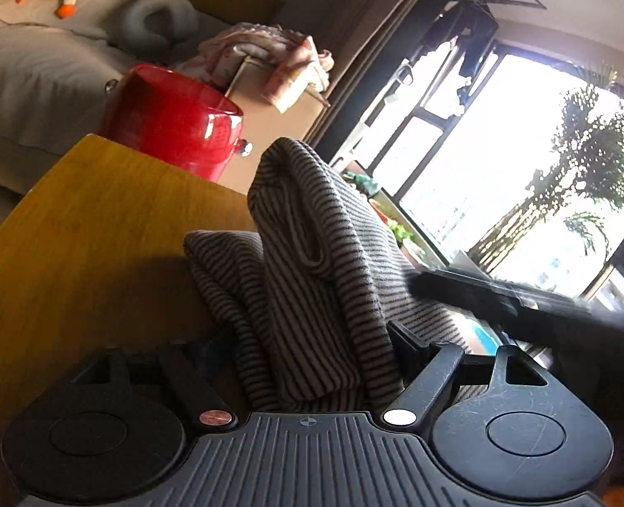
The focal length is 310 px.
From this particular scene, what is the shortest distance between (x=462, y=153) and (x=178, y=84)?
2.686 meters

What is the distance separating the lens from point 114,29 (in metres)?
0.756

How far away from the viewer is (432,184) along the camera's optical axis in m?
2.775

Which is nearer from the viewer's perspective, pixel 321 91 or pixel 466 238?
pixel 321 91

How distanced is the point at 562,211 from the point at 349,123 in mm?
1439

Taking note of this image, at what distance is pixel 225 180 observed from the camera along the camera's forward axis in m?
0.740

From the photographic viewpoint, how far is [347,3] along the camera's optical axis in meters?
0.920

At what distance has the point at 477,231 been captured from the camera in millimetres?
2277

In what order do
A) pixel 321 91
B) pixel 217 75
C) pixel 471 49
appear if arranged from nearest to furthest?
1. pixel 217 75
2. pixel 321 91
3. pixel 471 49

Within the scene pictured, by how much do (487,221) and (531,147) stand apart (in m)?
0.726

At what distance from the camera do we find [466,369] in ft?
0.289

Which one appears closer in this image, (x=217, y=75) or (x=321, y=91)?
(x=217, y=75)

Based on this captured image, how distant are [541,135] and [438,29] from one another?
121.1 centimetres

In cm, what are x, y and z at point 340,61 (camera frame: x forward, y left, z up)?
(84.0, -9.1, 59.7)

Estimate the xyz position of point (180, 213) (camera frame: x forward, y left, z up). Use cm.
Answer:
(22.0, 10.0, 3.0)

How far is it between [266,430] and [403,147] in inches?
140.17

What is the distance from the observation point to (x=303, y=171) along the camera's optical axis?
134 mm

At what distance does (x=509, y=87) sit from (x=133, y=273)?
3.090 m

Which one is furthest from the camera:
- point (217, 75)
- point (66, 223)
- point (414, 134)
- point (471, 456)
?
point (414, 134)

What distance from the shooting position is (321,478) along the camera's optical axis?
4.5 centimetres

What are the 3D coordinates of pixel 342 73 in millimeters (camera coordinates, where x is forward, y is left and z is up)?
(835, -95, 547)

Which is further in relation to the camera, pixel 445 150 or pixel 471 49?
pixel 445 150

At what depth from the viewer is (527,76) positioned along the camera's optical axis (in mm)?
1914
